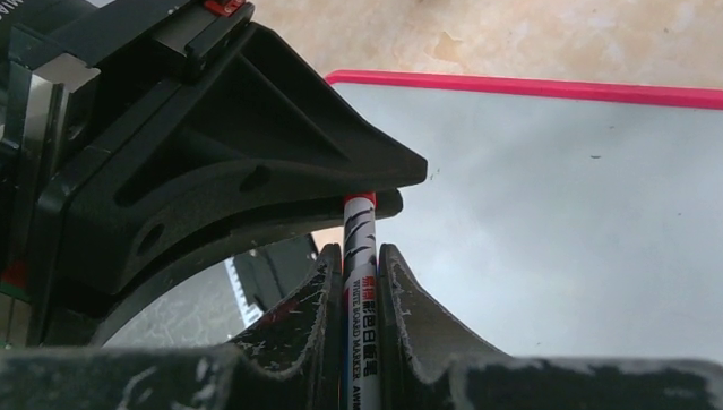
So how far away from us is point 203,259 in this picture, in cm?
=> The camera is 13.9 cm from point 203,259.
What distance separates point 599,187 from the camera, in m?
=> 0.222 m from the camera.
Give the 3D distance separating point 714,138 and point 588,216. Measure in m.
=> approx 0.068 m
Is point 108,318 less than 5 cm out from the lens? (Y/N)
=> N
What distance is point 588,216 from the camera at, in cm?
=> I'd estimate 23.6 cm.
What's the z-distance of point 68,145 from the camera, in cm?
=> Approximately 9.0 cm.
